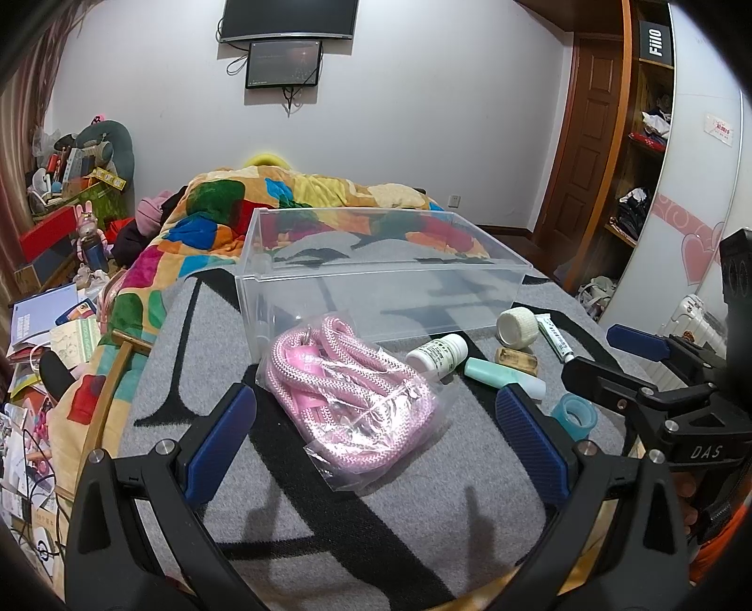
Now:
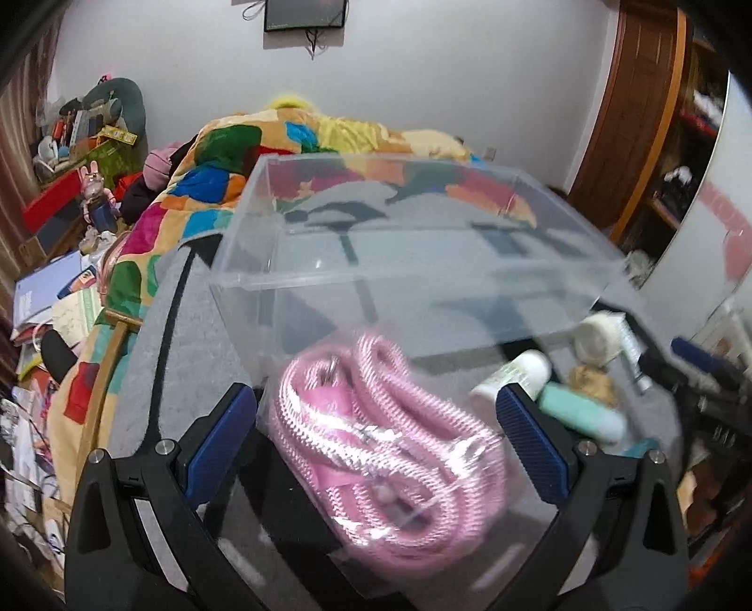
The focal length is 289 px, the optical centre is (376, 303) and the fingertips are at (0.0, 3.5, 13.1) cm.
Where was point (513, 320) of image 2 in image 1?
[447, 320]
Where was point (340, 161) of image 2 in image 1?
[313, 215]
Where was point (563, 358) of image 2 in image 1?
[489, 344]
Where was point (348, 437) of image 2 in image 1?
[317, 372]
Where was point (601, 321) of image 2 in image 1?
[514, 311]
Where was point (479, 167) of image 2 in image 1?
[431, 213]
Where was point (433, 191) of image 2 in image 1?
[393, 237]
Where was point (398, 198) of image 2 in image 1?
[362, 244]
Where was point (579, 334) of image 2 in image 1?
[499, 325]
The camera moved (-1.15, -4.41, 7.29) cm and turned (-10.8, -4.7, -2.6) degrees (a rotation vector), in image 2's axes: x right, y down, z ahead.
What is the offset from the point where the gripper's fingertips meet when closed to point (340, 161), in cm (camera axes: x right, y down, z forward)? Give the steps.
Match in image 1: (313, 215)
Lens distortion: too large to triangulate
Depth by eye ≈ 21.7 cm
Right of the camera ≈ -3.0 cm
Down from the camera ≈ -11.8 cm
From the fingertips = (right, down, depth) − fingertips = (-3.0, -11.8, 21.7) − (0.0, 3.5, 13.1) = (-3.0, -15.3, 8.6) cm
Between the fingers? no
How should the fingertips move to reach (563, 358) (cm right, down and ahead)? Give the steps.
Match in image 1: (489, 344)
Lens distortion: too large to triangulate
Depth by eye ≈ 17.9 cm
Right of the camera ≈ 13.9 cm
Down from the camera ≈ 4.0 cm
From the fingertips = (right, down, depth) − fingertips = (13.9, 4.0, 17.9) − (0.0, 3.5, 13.1) = (13.9, 0.5, 4.8) cm
Between the fingers? no
